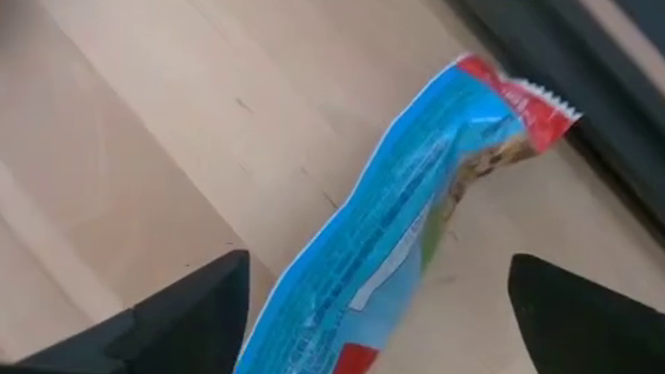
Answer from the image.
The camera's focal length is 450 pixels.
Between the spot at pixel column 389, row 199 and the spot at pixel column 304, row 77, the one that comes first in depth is the spot at pixel column 389, row 199.
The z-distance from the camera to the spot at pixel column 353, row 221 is 12 centimeters.
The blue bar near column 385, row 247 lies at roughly 12 centimeters from the camera.
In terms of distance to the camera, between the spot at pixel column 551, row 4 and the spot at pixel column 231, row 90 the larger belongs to the spot at pixel column 231, row 90.
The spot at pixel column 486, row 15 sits 13 centimeters from the camera.
